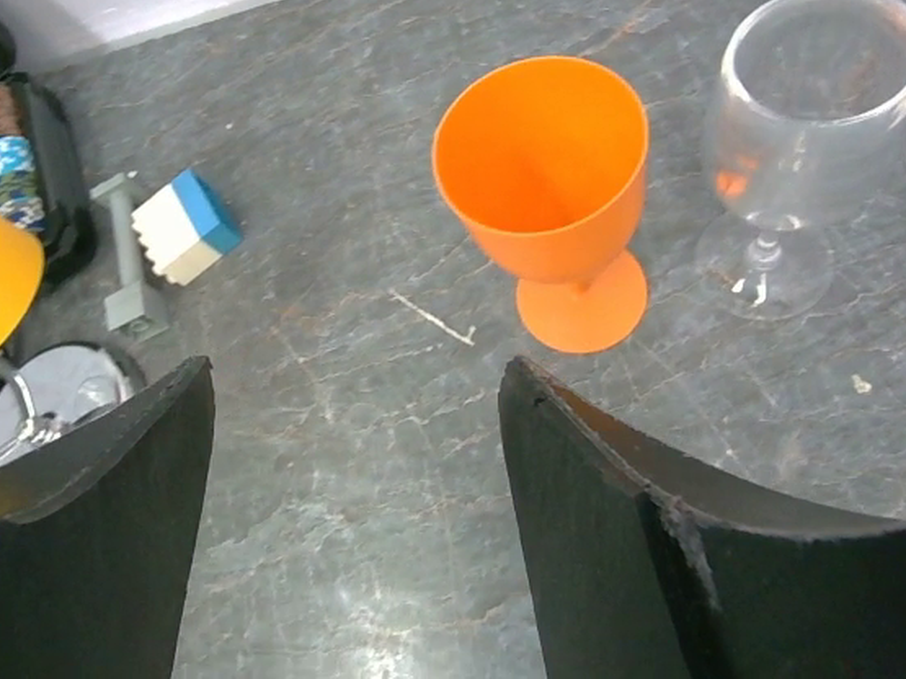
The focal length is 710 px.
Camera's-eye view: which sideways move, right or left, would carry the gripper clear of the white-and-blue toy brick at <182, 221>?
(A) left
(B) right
(B)
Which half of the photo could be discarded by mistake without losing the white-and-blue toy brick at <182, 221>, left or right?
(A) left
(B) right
(B)
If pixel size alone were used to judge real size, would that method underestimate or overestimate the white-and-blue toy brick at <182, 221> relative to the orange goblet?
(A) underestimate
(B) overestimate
(A)
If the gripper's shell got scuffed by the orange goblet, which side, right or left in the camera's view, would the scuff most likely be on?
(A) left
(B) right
(B)
